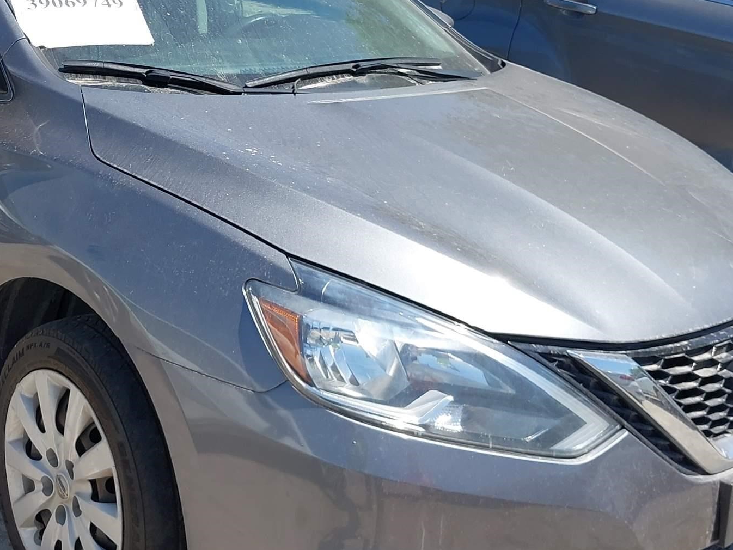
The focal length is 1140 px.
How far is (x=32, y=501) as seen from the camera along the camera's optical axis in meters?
2.50

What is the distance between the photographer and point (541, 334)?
2041 mm

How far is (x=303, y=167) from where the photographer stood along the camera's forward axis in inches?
89.9

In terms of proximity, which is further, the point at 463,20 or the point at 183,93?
the point at 463,20

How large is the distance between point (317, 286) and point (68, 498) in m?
0.80

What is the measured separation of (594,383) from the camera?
2056 millimetres

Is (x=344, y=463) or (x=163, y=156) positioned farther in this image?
(x=163, y=156)

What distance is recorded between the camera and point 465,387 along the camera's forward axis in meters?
1.98

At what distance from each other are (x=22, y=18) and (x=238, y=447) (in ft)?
4.13

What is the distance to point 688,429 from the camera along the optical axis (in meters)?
2.13

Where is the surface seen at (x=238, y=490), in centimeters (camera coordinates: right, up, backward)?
(-23, -38, -201)

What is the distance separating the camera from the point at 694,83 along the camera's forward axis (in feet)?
15.8

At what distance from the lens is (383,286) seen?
2024mm

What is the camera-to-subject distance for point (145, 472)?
215 centimetres

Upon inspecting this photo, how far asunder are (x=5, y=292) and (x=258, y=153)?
0.71 m

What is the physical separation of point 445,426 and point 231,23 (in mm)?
1427

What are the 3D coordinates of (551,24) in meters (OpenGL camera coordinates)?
(0.82, 1.12, -5.17)

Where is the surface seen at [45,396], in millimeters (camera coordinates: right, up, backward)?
(-686, -262, -2395)

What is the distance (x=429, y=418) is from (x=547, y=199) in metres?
0.66

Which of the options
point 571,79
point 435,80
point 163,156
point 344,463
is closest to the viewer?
point 344,463

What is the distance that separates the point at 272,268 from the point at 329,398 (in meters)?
0.26

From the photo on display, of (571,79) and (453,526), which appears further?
(571,79)

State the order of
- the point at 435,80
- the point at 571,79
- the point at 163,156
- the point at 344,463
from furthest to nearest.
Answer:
the point at 571,79 → the point at 435,80 → the point at 163,156 → the point at 344,463
